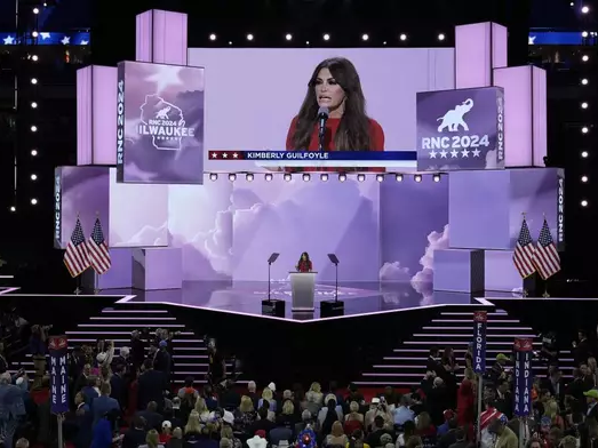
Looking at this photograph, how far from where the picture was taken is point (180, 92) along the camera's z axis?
86.9ft

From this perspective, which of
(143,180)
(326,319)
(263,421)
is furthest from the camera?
(143,180)

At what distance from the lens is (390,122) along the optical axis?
29.2m

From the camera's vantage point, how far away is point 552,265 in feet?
83.5

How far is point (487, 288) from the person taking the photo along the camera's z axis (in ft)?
89.5

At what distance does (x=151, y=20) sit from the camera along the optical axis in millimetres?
27473

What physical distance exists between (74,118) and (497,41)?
16617mm

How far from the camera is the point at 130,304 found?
23894 millimetres

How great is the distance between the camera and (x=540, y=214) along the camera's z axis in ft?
86.1

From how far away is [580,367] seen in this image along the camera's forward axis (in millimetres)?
16461

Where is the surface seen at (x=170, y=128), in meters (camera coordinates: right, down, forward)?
(-3.37, -2.51, 26.26)

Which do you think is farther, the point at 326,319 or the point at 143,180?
the point at 143,180

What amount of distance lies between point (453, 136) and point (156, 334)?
10.1 m

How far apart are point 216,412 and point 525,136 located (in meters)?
15.3

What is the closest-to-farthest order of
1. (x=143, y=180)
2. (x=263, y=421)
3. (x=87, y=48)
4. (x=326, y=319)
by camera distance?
(x=263, y=421) < (x=326, y=319) < (x=143, y=180) < (x=87, y=48)

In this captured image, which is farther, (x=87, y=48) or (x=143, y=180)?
(x=87, y=48)

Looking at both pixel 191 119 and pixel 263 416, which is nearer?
pixel 263 416

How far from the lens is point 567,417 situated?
13613 millimetres

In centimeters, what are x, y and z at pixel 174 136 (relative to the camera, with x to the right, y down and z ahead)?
(-328, -230, 2629)

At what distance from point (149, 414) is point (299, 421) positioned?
2.18 meters

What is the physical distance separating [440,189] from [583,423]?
1769 cm

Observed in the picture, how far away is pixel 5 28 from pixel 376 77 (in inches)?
736

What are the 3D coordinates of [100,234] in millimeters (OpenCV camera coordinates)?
(-5288, 289, 26550)
